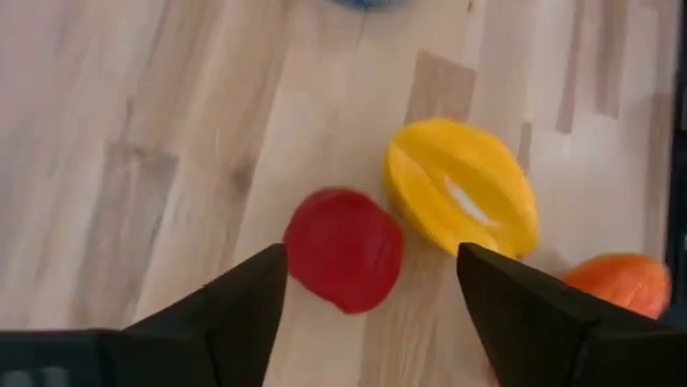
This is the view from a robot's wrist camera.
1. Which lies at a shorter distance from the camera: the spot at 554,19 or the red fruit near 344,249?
The red fruit near 344,249 is nearer.
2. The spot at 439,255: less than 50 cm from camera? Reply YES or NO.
YES.
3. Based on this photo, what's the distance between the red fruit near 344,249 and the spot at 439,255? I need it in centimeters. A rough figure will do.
Just about 9 cm.
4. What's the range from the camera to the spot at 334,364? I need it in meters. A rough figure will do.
Roughly 0.21 m from the viewpoint.
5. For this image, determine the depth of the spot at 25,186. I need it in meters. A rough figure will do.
Approximately 0.18 m.
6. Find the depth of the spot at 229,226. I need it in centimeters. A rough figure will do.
Looks like 20 cm.
